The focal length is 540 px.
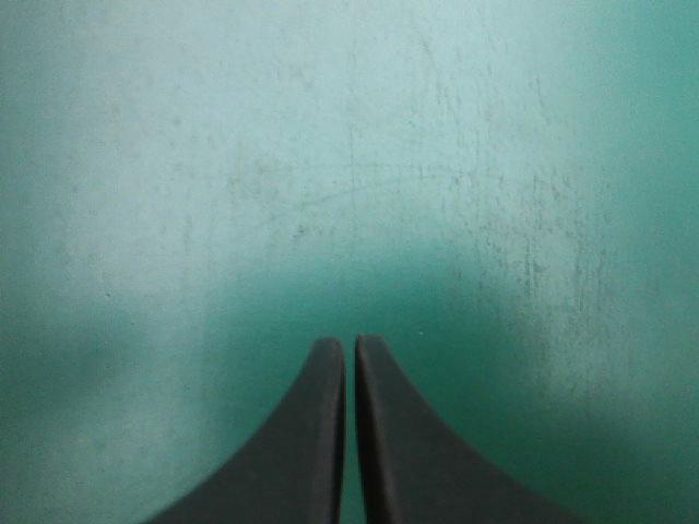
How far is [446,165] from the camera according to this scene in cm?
33.6

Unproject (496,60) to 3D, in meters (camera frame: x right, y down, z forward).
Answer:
(0.103, -0.119, 0.369)

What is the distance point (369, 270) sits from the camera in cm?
30.0

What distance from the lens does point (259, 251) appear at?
10.50 inches

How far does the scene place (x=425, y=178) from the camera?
327 mm

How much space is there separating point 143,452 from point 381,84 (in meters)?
0.23

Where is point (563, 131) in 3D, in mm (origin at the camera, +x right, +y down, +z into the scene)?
(159, -76, 398)

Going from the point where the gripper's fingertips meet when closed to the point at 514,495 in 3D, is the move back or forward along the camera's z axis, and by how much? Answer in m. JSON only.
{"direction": "back", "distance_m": 0.057}

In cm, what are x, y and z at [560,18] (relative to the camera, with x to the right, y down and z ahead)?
(16.2, -16.3, 40.9)

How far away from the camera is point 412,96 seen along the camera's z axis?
327mm

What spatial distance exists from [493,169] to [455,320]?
0.10 m

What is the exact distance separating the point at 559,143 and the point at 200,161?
0.27 metres

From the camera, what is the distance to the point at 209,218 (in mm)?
255

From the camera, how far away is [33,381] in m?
0.21

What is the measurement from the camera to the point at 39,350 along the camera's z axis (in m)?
0.21

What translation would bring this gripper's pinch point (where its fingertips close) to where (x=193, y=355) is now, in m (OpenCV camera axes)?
(-0.070, 0.023, 0.126)

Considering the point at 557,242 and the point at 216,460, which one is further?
the point at 557,242

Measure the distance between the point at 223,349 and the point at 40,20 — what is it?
0.16m

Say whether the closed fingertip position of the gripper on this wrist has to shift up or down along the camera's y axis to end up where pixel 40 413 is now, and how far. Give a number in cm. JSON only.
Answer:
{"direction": "down", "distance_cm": 3.8}

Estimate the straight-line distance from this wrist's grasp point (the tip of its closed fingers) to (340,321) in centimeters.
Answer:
16.7

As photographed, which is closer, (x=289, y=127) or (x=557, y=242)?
(x=289, y=127)

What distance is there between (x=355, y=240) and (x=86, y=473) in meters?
0.16

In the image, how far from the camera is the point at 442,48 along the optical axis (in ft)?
1.13

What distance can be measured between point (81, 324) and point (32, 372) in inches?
0.96

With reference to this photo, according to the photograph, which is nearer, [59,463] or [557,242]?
[59,463]
